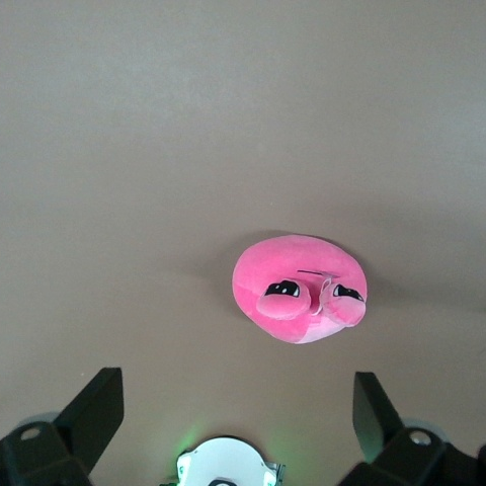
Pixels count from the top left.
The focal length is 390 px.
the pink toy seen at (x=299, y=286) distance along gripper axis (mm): 292
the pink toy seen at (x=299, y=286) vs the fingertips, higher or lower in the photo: higher
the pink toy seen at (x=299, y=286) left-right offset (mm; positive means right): 52
